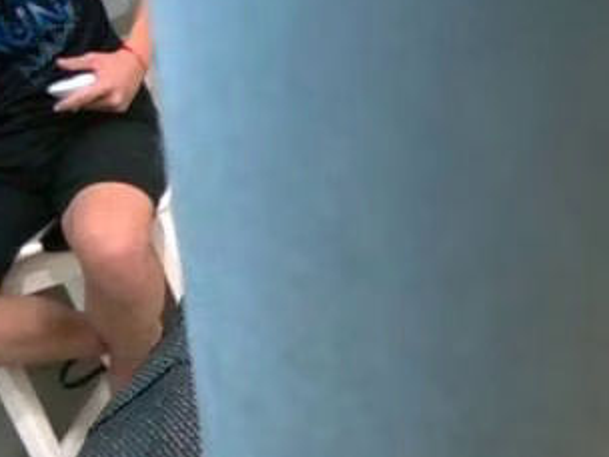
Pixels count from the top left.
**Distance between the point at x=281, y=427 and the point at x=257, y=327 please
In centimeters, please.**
Around 0.9 cm.

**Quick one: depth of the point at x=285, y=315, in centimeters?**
Around 5.9 cm.

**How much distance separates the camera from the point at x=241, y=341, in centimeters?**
Around 6.2 cm.

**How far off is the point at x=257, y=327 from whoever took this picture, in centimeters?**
Around 6.1 cm.

